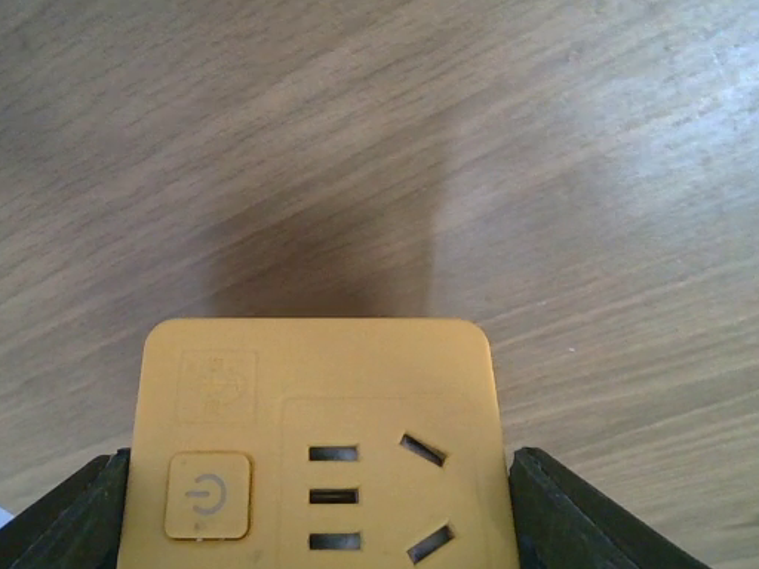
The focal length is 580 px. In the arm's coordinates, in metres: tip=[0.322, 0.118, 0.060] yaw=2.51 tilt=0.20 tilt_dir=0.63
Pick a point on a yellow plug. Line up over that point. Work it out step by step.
Yellow plug: at (316, 480)
Where the gripper would land: (321, 487)
Error right in the picture ≈ 0.000 m
Error up in the picture ≈ 0.007 m
Picture right, in the arm's axes = (cos(yaw), sin(yaw)) = (cos(2.51), sin(2.51)) = (-0.807, 0.590)
Picture up, in the arm's axes = (-sin(yaw), cos(yaw)) = (-0.590, -0.807)
Move = error right · picture right + error up · picture up = 0.000 · (-0.807, 0.590) + 0.007 · (-0.590, -0.807) = (-0.004, -0.006) m
Goal = tip + move = (0.322, 0.118) + (-0.004, -0.006) = (0.318, 0.112) m
Distance to move = √((-0.004)² + (-0.006)²) = 0.007 m
Lined up already (within 0.02 m)? 0.007 < 0.02, so yes
